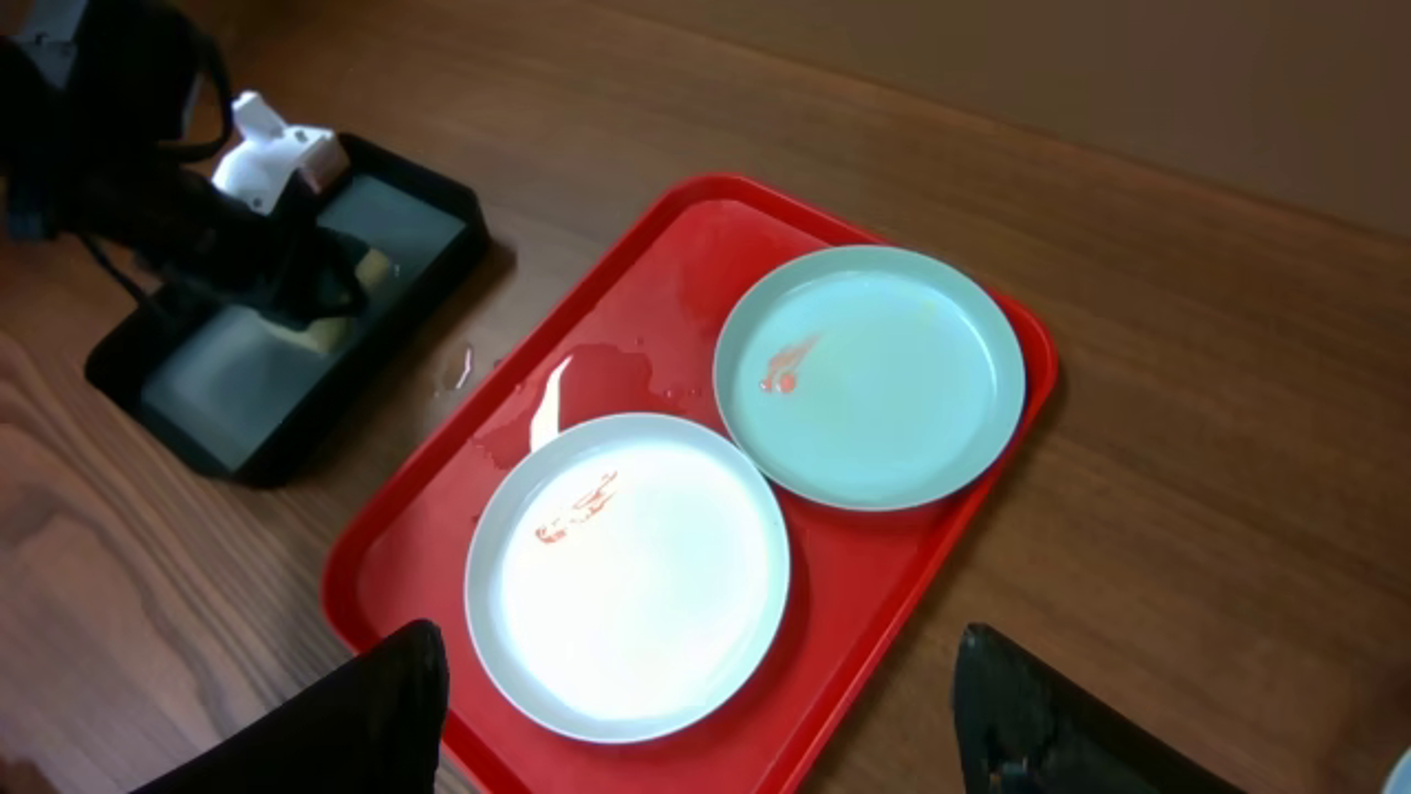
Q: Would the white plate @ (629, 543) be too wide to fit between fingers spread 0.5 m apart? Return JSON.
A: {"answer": false}
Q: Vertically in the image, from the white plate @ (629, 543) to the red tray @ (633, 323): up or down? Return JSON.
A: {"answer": "up"}
